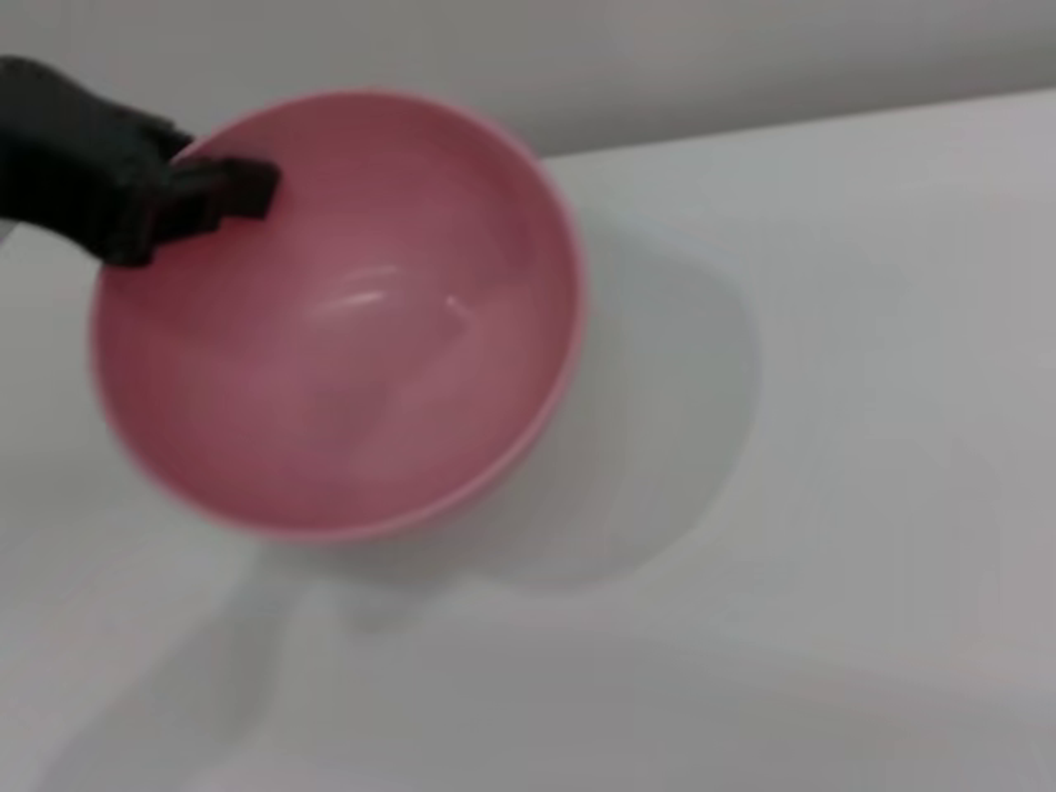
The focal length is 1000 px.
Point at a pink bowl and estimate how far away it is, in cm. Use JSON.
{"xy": [327, 370], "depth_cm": 41.1}
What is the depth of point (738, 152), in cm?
47.1
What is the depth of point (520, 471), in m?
0.41
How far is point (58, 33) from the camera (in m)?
0.57
